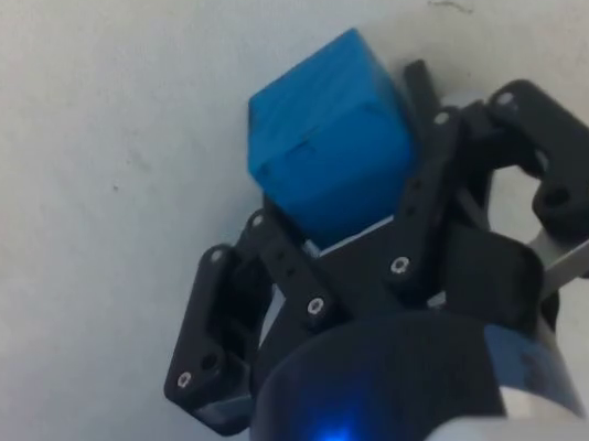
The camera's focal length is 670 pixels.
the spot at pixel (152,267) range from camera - 0.305 m.
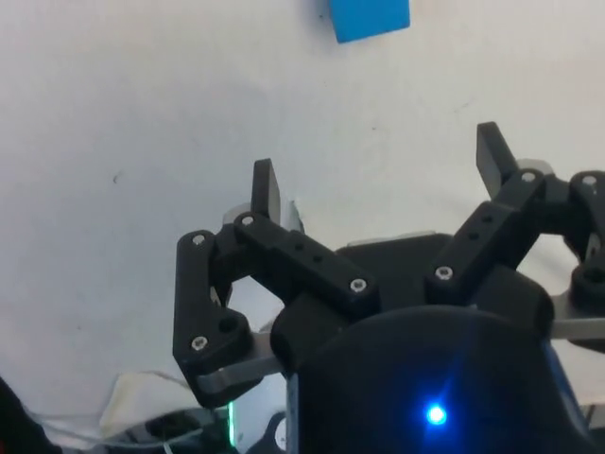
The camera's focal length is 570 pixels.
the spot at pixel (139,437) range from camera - 0.752 m.
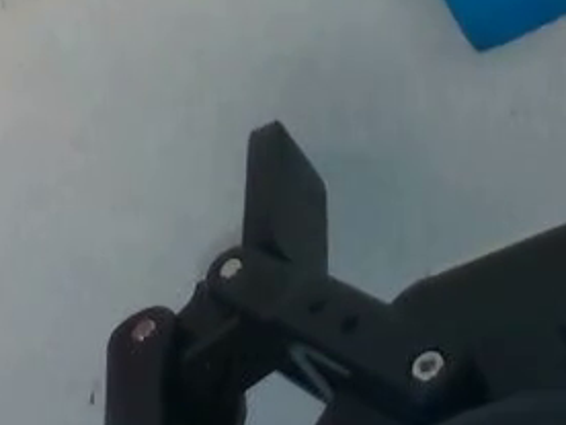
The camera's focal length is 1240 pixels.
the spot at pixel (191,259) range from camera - 0.418 m.
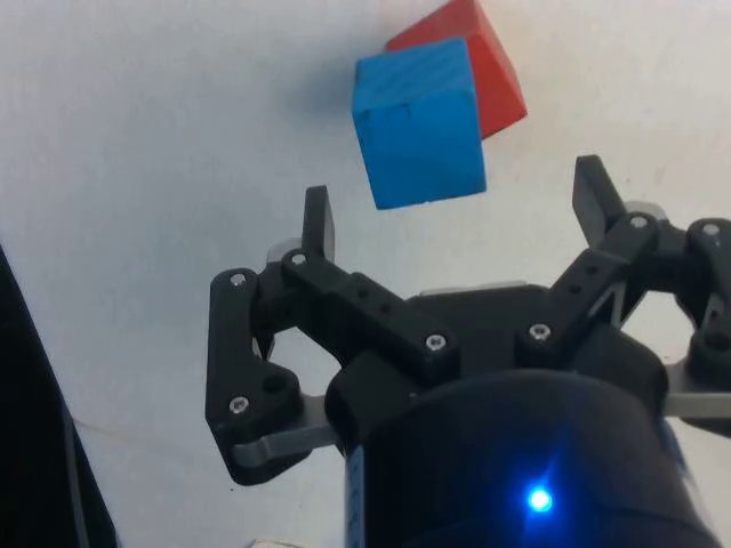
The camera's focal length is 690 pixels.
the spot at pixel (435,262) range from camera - 0.451 m.
